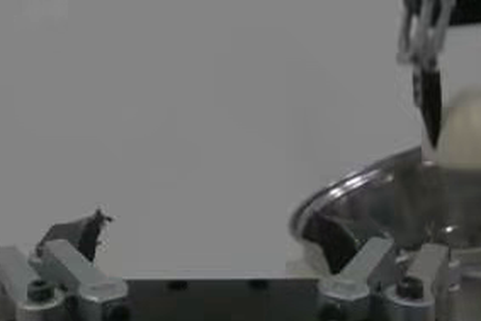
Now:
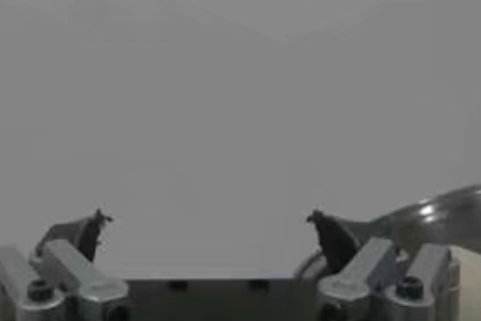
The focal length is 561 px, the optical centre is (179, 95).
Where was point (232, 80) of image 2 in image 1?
[236, 30]
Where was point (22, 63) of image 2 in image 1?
[27, 13]
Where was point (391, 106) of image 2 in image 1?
[395, 56]
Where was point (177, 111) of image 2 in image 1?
[181, 61]
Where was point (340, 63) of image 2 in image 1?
[345, 14]
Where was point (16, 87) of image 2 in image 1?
[21, 37]
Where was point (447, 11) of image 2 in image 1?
out of view
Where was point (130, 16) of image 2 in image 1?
out of view
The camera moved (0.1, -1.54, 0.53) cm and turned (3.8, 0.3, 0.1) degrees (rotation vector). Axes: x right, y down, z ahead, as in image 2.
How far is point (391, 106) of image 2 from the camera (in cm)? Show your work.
Match in image 1: (395, 56)
Lens distortion: small
Without the rotation = (395, 56) rotated by (-3.8, -0.3, -0.1) degrees = (391, 93)
Disparity in y = 93 - 106 = -13 px
Pixels from centre = 93 - 95 = -2 px
Depth = (focal length · move down - pixels from centre · move ahead) / disparity = (561 · (-1.54) - (-2) · 0.53) / (-13) = (-863.94 - (-1.06)) / (-13) = -862.88 / (-13) = 66.4 cm
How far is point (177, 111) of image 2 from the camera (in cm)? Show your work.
Match in image 1: (181, 61)
Lens distortion: small
Without the rotation = (181, 61) rotated by (-3.8, -0.3, -0.1) degrees = (178, 98)
Disparity in y = 98 - 111 = -13 px
Pixels from centre = 98 - 95 = 3 px
Depth = (focal length · move down - pixels from centre · move ahead) / disparity = (561 · (-1.54) - 3 · 0.53) / (-13) = (-863.94 - 1.59) / (-13) = -865.53 / (-13) = 66.6 cm
